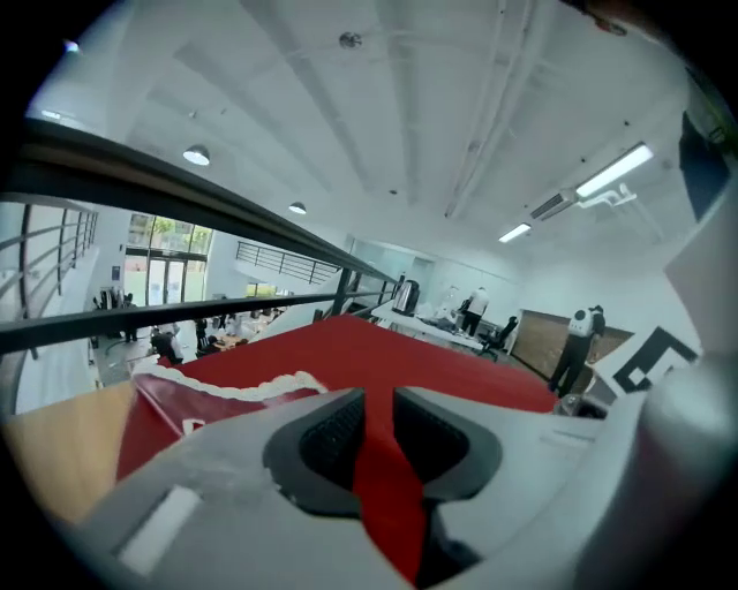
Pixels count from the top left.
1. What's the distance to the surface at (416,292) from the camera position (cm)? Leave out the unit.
104.8
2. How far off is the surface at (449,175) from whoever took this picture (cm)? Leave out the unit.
322.2
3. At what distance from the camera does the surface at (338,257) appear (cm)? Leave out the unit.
76.2
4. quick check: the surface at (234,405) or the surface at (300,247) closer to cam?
surface at (234,405)
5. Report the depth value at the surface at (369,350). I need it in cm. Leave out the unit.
44.9
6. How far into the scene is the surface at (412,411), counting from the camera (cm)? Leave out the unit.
8.9
